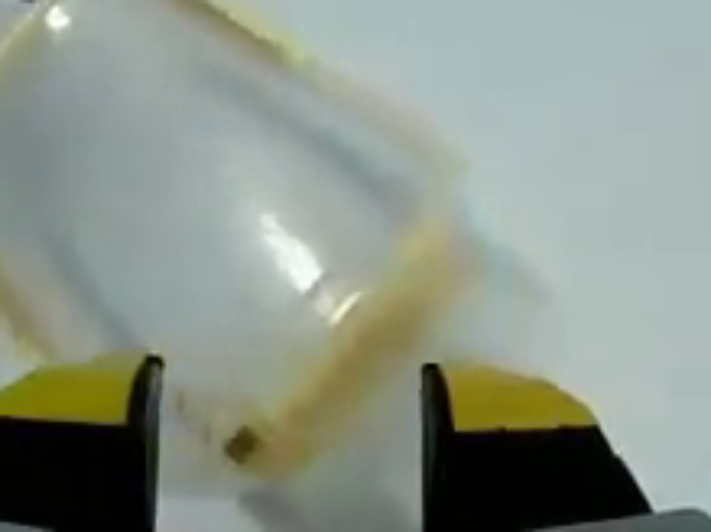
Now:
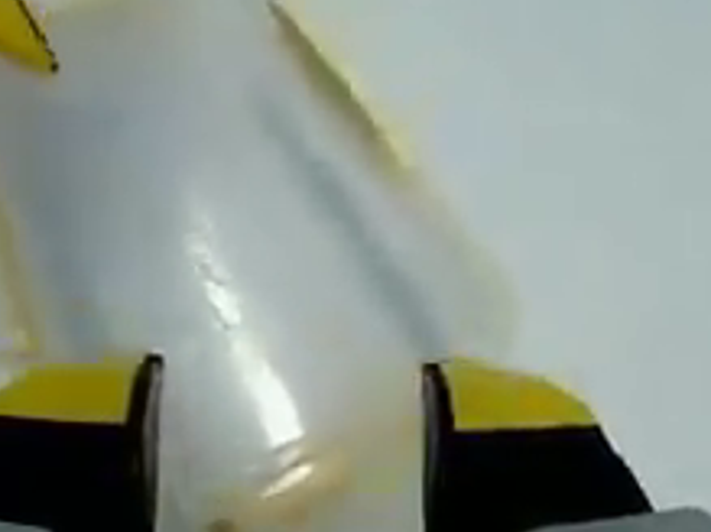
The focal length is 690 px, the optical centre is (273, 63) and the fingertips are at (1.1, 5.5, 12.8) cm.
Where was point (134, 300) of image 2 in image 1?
[125, 275]
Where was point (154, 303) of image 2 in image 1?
[143, 271]
